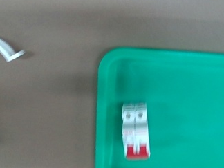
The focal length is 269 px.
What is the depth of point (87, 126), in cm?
44.5
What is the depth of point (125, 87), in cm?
41.7
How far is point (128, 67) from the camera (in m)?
0.406
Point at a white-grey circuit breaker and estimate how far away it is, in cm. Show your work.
Pixel: (136, 131)
Opposite edges: (133, 104), (136, 159)
Size in pixels = √((136 - 133)² + (159 - 104)²) = 55 px
Real size ≈ 7.9 cm
Distance = focal length × real size / size in pixels = 269 × 7.9 / 55 = 38.6 cm
